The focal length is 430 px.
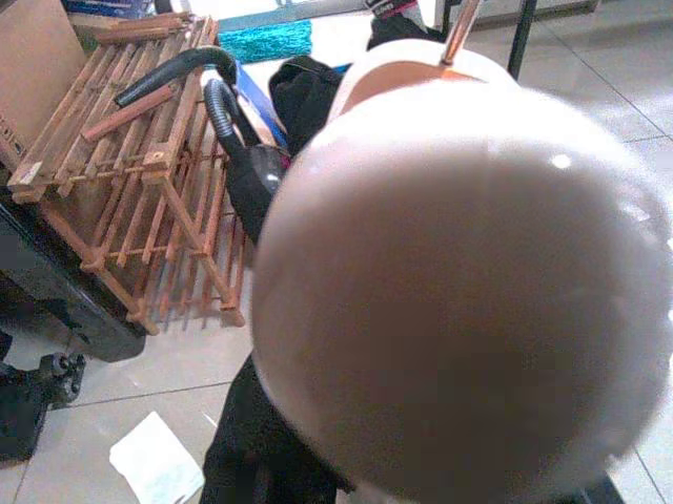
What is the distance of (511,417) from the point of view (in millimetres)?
61

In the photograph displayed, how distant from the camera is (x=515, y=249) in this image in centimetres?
5.7

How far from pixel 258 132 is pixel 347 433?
2.928 ft

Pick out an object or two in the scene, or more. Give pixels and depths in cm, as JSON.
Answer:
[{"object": "black corrugated hose", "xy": [223, 117], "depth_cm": 81.1}, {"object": "white paper scrap", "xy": [156, 473], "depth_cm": 76.6}]

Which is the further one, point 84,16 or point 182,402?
point 84,16

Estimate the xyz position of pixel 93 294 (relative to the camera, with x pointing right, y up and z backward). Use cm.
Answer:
(-45.0, -7.9, -77.3)

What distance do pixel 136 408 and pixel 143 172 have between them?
0.500 meters

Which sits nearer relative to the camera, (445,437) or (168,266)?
(445,437)

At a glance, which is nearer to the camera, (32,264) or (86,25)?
(32,264)

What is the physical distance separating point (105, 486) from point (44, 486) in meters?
0.119

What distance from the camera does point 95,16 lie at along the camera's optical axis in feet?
3.290

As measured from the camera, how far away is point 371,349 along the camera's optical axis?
63 millimetres

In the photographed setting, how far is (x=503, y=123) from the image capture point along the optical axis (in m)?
0.067

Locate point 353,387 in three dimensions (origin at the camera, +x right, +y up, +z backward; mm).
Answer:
(2, -21, -65)

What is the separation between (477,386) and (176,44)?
1000mm

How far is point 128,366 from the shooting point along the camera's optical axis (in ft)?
2.970

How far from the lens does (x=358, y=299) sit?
0.199 feet

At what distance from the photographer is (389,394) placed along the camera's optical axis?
0.215 feet
